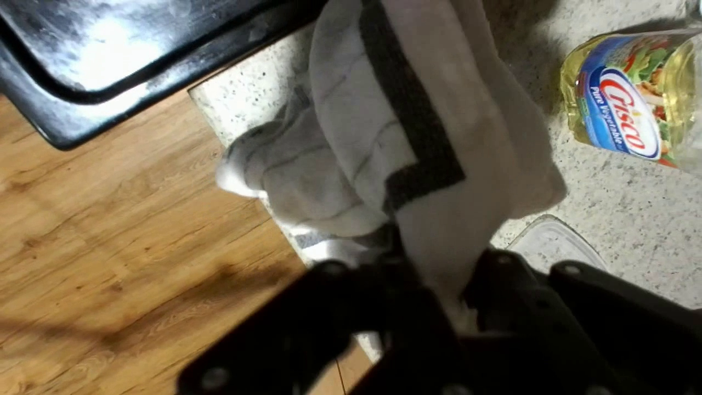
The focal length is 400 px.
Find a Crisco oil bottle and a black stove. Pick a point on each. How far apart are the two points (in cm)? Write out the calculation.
Crisco oil bottle: at (629, 73), depth ≈ 32.4 cm
Black stove: at (101, 55), depth ≈ 26.3 cm
Difference across the image ≈ 38.7 cm
Depth difference = 32.4 − 26.3 = 6.1 cm
Total distance = √(difference across the image² + depth difference²) = √(38.7² + 6.1²) = 39.2 cm
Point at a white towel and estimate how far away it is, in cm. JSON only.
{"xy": [406, 147], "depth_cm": 13.3}
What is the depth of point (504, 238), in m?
0.469
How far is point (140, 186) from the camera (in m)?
1.228
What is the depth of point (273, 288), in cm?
146.6
